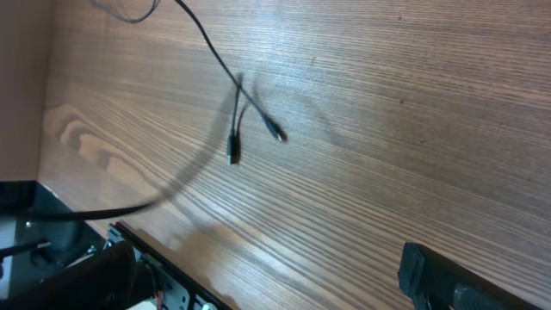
Is the point at column 245, row 281 more distant from the camera than 30 centimeters?
A: No
B: Yes
-> B
Find the distance between the point at column 213, row 108 and the camera.
A: 41.1 centimeters
B: 83.2 centimeters
-> A
Range to the point at column 167, row 46?
A: 46.1 centimeters
B: 21.7 centimeters
C: 98.1 centimeters
-> A
Compute the depth of the point at column 90, row 42 in camera coordinates.
A: 14.3 centimeters
B: 119.4 centimeters
C: 29.0 centimeters
D: 58.9 centimeters
-> D
Seen from the camera, which is farther off, the point at column 107, row 35 or the point at column 86, row 286?
A: the point at column 86, row 286
B: the point at column 107, row 35
-> B
